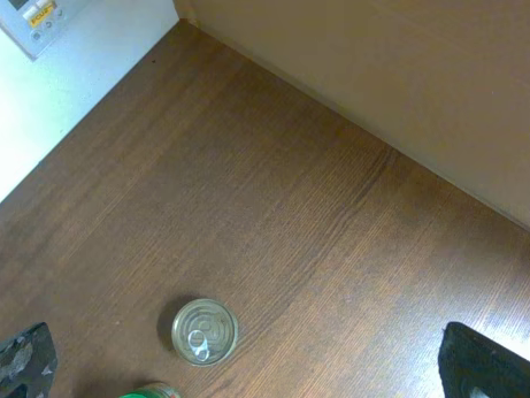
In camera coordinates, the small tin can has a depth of 43.6 centimetres.
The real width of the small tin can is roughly 7.7 centimetres.
